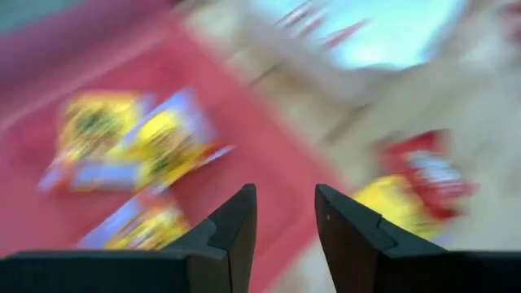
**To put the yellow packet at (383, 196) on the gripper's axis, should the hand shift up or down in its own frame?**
down

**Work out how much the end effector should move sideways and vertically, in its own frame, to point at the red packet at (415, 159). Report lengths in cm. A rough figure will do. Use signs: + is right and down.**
[14, 4]

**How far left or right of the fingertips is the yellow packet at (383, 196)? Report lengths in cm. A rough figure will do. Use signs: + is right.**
10

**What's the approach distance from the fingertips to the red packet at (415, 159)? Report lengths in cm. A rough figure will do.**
14

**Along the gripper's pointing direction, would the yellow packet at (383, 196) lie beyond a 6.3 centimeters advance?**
Yep

